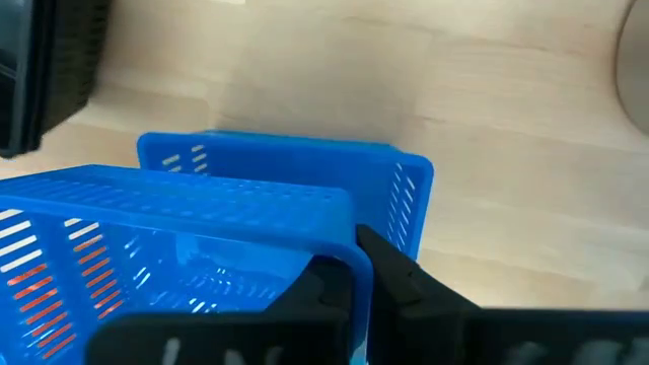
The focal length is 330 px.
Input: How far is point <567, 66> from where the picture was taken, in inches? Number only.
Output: 6.9
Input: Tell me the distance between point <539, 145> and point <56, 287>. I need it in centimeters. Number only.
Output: 26.2
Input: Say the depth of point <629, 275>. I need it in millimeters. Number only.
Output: 219
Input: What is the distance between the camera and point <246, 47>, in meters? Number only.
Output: 0.201
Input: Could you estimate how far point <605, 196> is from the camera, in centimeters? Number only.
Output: 20.0
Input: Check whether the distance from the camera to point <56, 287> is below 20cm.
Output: Yes.
